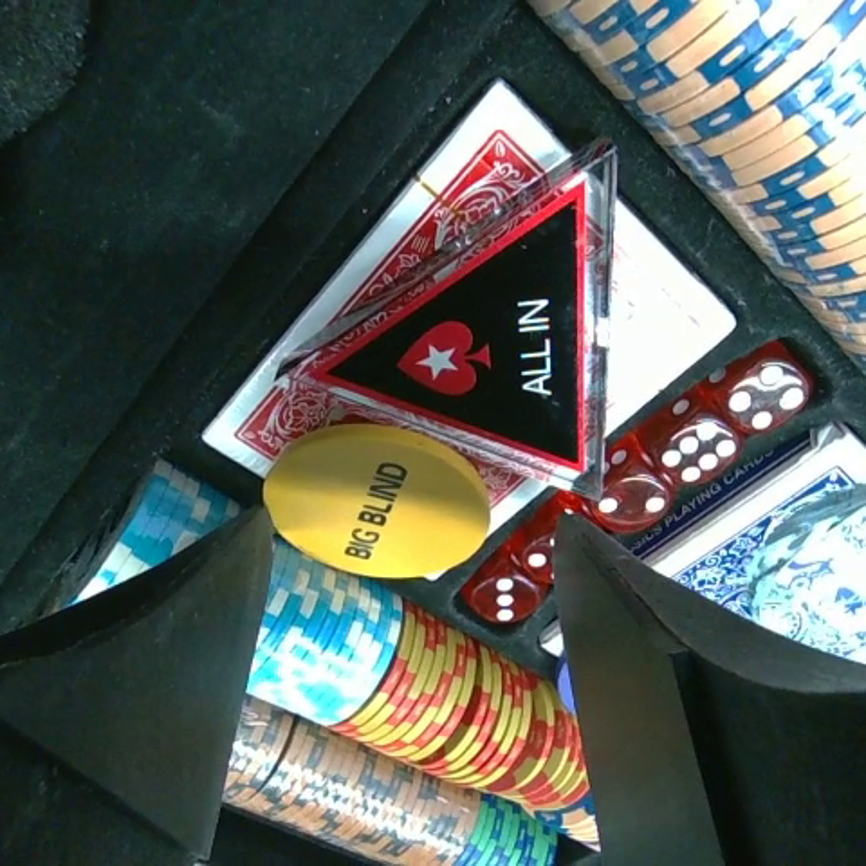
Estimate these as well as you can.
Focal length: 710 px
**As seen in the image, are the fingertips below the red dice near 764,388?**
Yes.

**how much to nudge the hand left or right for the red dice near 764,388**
7 cm to the right, approximately.

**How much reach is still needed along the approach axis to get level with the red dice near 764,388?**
About 2 cm.

